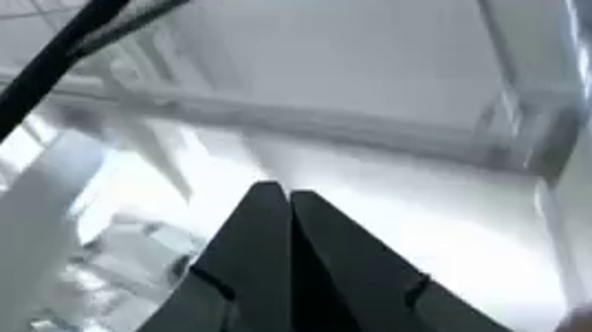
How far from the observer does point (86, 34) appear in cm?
72.9

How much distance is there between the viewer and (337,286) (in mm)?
78

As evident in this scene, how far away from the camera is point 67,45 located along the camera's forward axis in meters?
0.720

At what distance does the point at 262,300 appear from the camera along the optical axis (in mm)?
72

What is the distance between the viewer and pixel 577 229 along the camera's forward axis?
261.5 centimetres

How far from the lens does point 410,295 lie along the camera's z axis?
0.075 m
